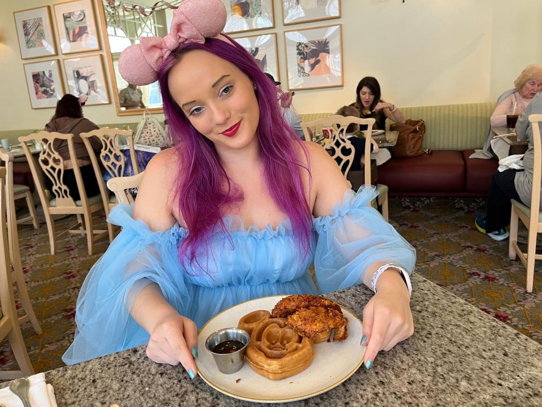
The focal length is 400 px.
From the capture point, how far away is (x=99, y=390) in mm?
666

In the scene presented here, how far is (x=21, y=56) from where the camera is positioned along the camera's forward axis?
610 centimetres

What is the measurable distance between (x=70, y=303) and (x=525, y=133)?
11.8ft

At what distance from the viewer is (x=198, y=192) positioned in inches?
45.6

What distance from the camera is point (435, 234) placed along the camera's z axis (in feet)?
11.8

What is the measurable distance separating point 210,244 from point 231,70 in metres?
0.48

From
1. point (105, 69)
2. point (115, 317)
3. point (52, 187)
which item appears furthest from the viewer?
point (105, 69)

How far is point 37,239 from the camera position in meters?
4.27

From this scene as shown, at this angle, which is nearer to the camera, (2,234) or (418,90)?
(2,234)

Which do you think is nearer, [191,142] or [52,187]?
[191,142]

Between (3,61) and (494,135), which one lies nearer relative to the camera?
(494,135)

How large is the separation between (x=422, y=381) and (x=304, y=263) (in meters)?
0.61

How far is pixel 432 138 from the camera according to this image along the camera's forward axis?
15.6ft

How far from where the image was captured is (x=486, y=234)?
3465mm

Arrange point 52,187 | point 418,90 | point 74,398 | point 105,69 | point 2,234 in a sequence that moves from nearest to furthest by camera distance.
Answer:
point 74,398, point 2,234, point 52,187, point 418,90, point 105,69

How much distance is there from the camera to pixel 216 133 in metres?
1.07

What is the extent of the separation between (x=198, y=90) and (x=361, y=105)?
12.3ft

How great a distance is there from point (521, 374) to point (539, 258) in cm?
228

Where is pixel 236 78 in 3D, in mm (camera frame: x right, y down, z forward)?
(-91, -330, 1069)

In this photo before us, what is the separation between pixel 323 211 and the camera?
4.02 ft

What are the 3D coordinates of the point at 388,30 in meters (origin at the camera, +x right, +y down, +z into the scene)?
(1.35, -1.99, 4.64)

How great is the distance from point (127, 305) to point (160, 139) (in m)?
2.96

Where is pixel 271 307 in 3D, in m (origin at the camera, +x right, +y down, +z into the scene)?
(0.00, 0.22, 0.87)
